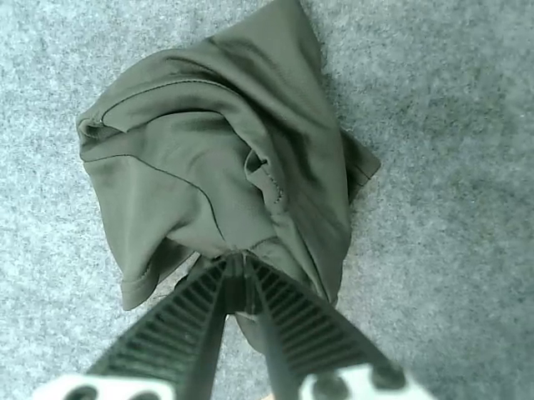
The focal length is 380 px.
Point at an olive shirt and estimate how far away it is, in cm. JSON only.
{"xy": [215, 152], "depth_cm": 19.9}
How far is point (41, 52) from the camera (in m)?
0.245
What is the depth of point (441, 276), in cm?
24.6
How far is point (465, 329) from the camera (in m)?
0.251
